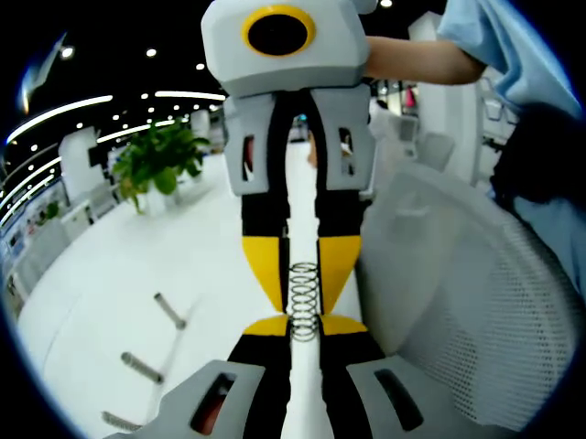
The camera sees pixel <330, 123> at a depth of 8.9 cm.
Measured from the camera, the farther of pixel <406, 180> and pixel <325, 240> is pixel <406, 180>.
Seen from the camera, pixel <411, 234> lies at a depth of 19.5 cm.
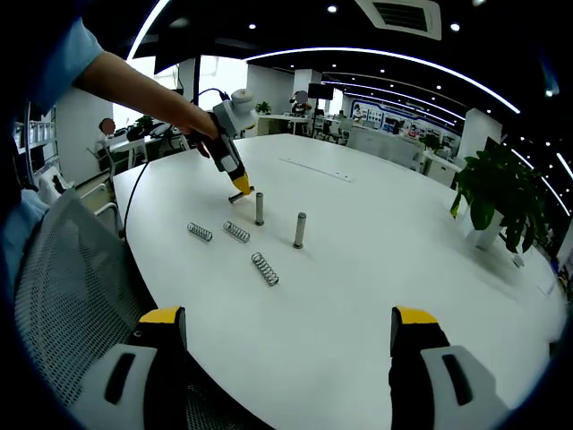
The camera sees the pins at <260, 209> at a depth of 31.7 cm.
Measured from the camera, the farther of pixel <287, 76> and pixel <361, 142> is pixel <287, 76>.
Seen from the camera, pixel <162, 90> lies at a depth of 18.2 cm.
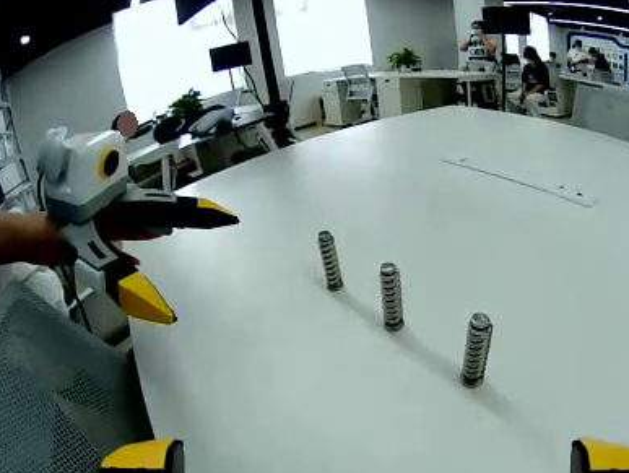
The camera sees pixel <553, 423> at a depth of 15.2 cm.
Measured from the camera, the farther of pixel <98, 373> and pixel <434, 5> is pixel <434, 5>.
Seen from the camera, pixel <342, 34> lies at a depth of 450.5 cm.
